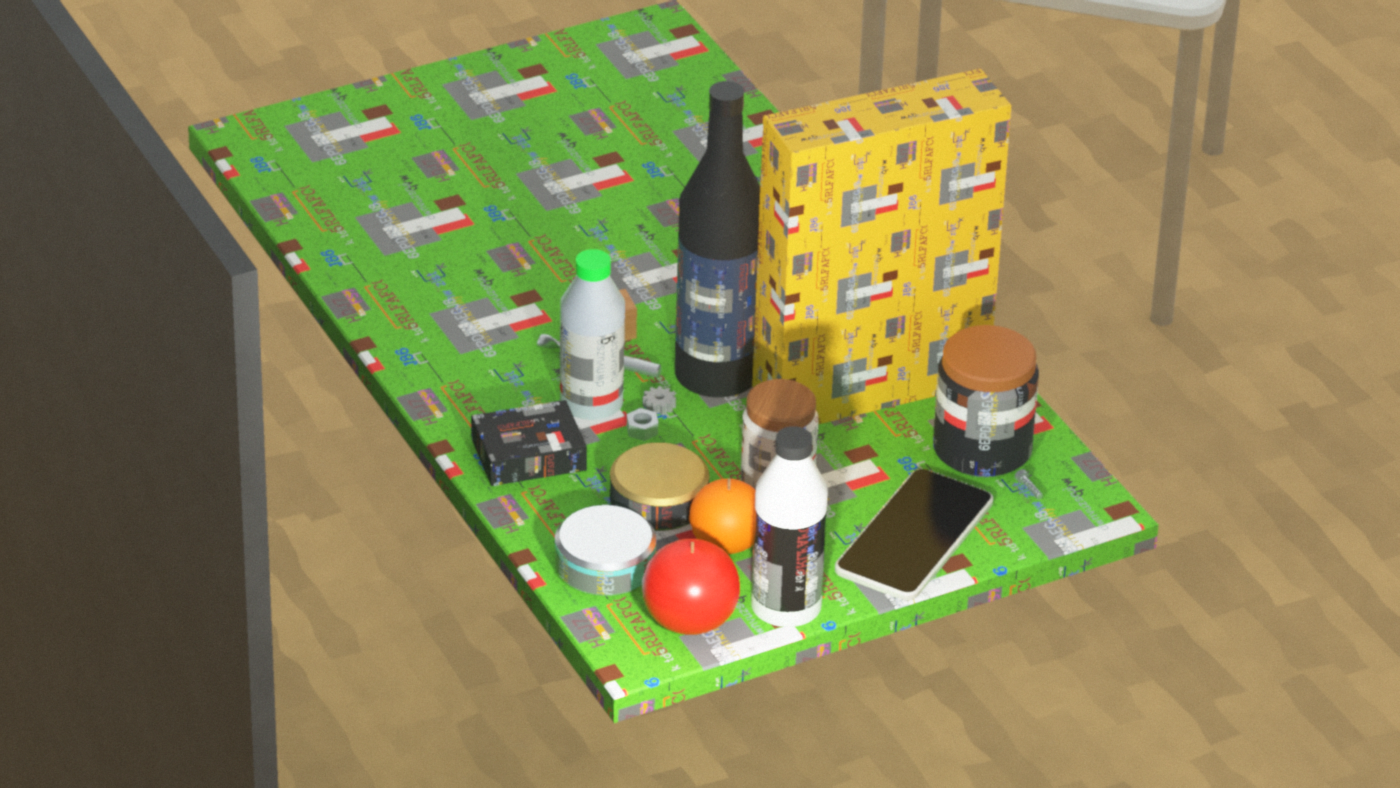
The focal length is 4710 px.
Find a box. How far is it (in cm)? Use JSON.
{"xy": [528, 443], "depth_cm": 405.8}
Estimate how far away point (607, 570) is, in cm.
392.1
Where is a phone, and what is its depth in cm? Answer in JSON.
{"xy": [914, 534], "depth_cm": 400.5}
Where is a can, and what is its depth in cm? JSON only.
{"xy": [658, 483], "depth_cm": 400.8}
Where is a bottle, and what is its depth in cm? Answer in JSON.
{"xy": [718, 258], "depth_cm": 406.9}
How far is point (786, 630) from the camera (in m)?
3.91
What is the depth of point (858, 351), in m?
4.10
